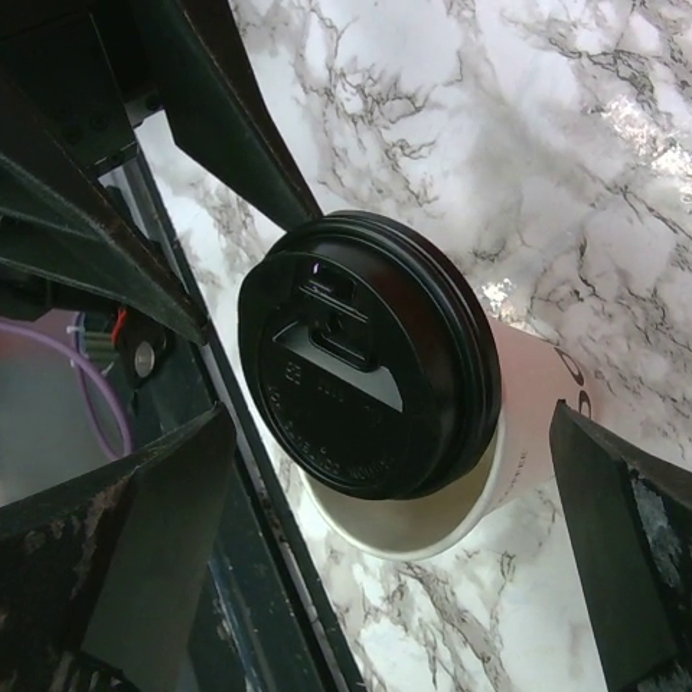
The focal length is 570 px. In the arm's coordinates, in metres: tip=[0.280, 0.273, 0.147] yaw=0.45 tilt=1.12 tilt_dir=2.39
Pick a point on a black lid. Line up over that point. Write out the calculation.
Black lid: pixel (369, 356)
Spot straight below the gripper: (395, 423)
Gap right in the picture ≈ -0.004 m
Gap up in the picture ≈ 0.017 m
Picture right, in the arm's axes = (cos(yaw), sin(yaw)) = (cos(0.45), sin(0.45)) = (0.900, 0.435)
Picture up, in the arm's axes = (-sin(yaw), cos(yaw)) = (-0.435, 0.900)
Move = gap right · picture right + gap up · picture up = -0.004 · (0.900, 0.435) + 0.017 · (-0.435, 0.900) = (-0.011, 0.014) m
New position = tip + move = (0.280, 0.273) + (-0.011, 0.014) = (0.269, 0.287) m
Length of the move = √((-0.011)² + 0.014²) = 0.018 m
Already lined up (within 0.02 m)? 0.018 < 0.02, so yes
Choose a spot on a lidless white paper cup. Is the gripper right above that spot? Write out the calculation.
Lidless white paper cup: pixel (395, 529)
Spot straight below the gripper: (395, 423)
Gap right in the picture ≈ -0.023 m
Gap up in the picture ≈ -0.034 m
Picture right, in the arm's axes = (cos(yaw), sin(yaw)) = (cos(0.45), sin(0.45)) = (0.900, 0.435)
Picture up, in the arm's axes = (-sin(yaw), cos(yaw)) = (-0.435, 0.900)
Move = gap right · picture right + gap up · picture up = -0.023 · (0.900, 0.435) + (-0.034) · (-0.435, 0.900) = (-0.006, -0.041) m
New position = tip + move = (0.280, 0.273) + (-0.006, -0.041) = (0.274, 0.232) m
Length of the move = √((-0.006)² + (-0.041)²) = 0.041 m
Lined up (within 0.02 m)? 0.041 ≥ 0.02, so no
